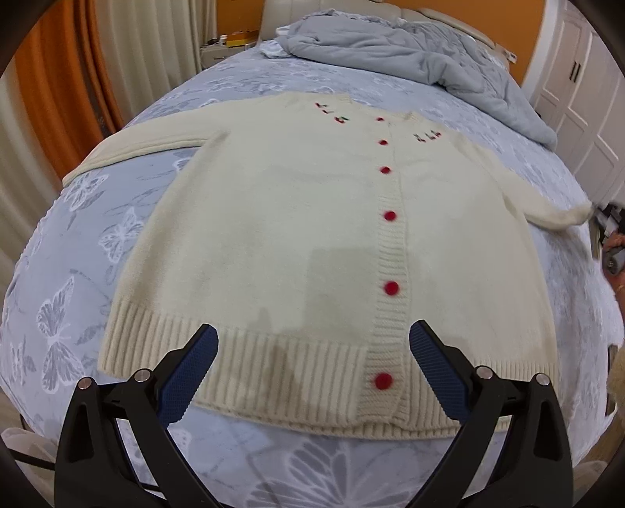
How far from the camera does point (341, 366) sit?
0.511 feet

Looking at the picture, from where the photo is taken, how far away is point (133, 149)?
0.303m

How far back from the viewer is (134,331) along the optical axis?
147 millimetres

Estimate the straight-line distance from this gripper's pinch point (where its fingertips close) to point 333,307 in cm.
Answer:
5.1

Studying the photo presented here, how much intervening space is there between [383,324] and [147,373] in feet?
0.515

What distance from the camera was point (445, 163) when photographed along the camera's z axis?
0.326 meters

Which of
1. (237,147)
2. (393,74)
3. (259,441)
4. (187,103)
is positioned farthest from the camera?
(393,74)

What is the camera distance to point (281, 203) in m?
0.234

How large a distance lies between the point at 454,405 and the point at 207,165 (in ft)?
1.020

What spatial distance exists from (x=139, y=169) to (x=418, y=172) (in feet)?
1.321

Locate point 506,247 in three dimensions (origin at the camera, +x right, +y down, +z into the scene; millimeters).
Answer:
(254, -9, 238)

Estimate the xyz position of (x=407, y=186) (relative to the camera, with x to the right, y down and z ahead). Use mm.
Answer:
(116, -82, 269)

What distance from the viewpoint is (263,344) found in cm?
16.2

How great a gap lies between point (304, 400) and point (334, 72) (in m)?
0.820

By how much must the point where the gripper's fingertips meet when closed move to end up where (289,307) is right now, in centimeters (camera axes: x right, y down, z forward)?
(-1.6, 0.5, 4.7)

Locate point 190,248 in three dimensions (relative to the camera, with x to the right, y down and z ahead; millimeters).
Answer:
(-110, -5, 198)

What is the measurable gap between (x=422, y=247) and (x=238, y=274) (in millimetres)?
171

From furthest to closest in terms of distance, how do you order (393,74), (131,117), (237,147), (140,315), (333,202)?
(131,117), (393,74), (237,147), (333,202), (140,315)

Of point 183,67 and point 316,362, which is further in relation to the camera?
point 183,67

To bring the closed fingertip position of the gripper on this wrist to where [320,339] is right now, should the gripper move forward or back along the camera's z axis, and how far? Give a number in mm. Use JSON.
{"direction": "forward", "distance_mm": 35}

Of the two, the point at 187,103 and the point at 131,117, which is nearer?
the point at 187,103

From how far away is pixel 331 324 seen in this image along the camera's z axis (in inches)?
6.75

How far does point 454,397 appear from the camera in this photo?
0.063 meters

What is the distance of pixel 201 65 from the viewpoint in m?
1.228

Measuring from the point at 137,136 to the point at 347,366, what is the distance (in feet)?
1.643

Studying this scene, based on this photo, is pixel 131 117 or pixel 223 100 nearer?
pixel 223 100

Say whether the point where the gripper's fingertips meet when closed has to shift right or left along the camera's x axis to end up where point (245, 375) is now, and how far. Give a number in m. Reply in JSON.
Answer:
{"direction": "left", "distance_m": 0.046}
